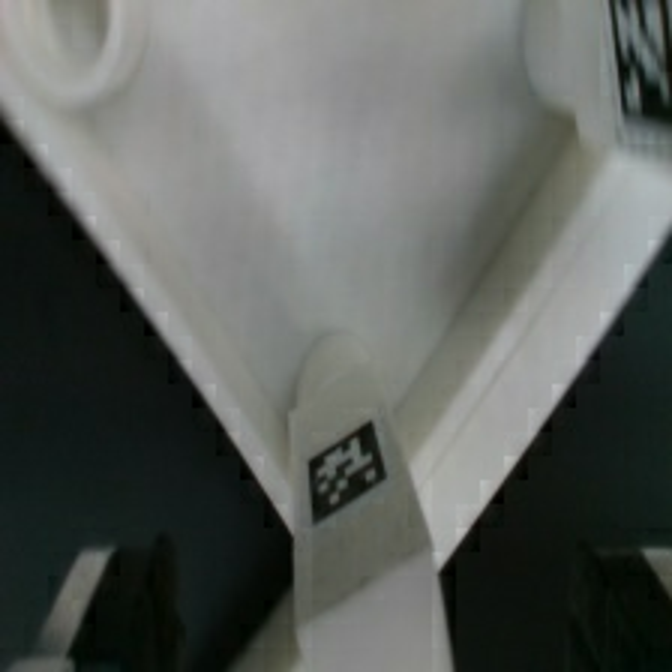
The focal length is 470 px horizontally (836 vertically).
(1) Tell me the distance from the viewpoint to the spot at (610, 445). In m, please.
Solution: The estimated depth of the spot at (610, 445) from the camera is 0.211m.
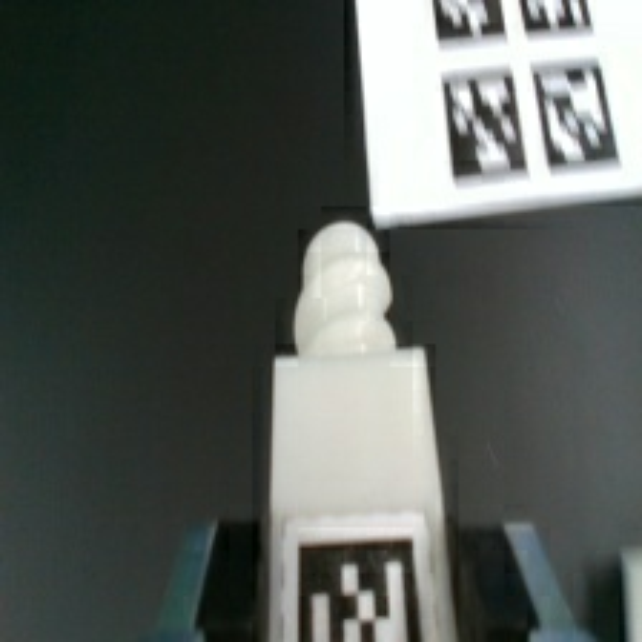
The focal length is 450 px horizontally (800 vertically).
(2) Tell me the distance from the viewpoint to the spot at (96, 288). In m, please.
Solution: The estimated depth of the spot at (96, 288) from the camera is 0.262m.
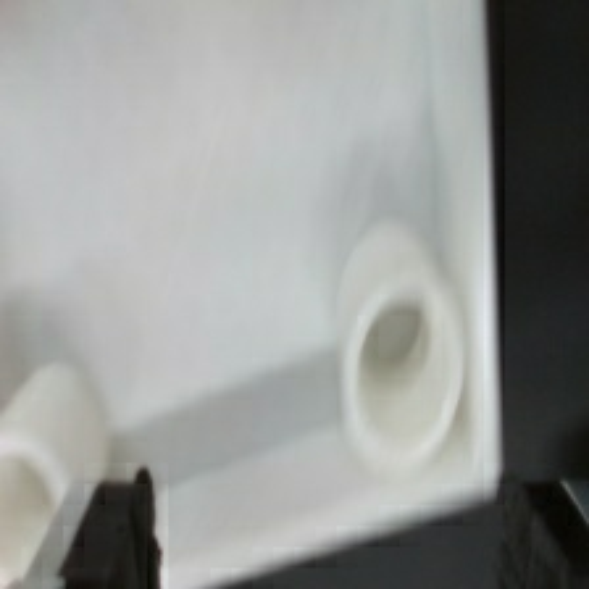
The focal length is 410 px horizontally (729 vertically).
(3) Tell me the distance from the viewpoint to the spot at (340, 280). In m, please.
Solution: The estimated depth of the spot at (340, 280) from the camera is 0.142m.
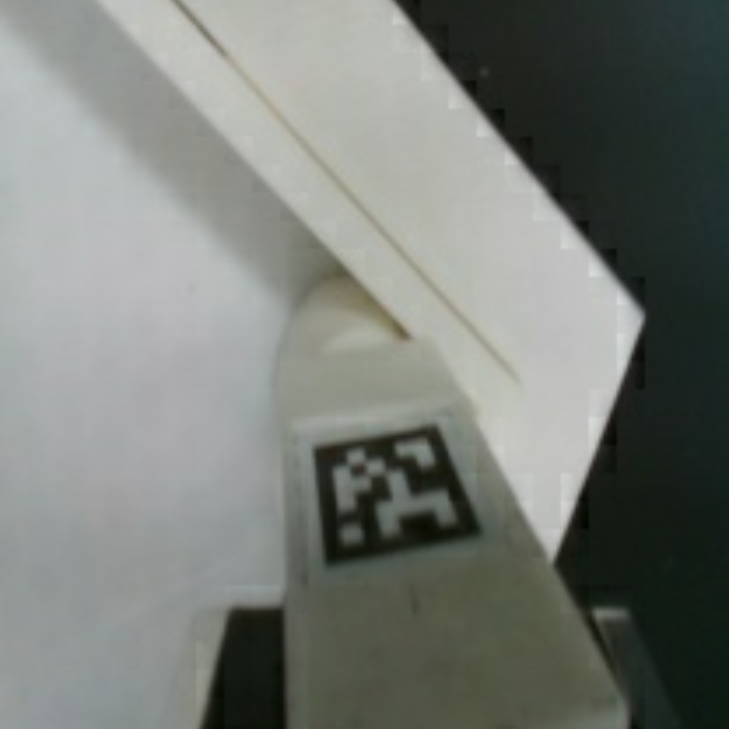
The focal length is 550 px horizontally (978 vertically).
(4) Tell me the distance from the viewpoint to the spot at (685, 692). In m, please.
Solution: The estimated depth of the spot at (685, 692) from the camera is 0.177m.
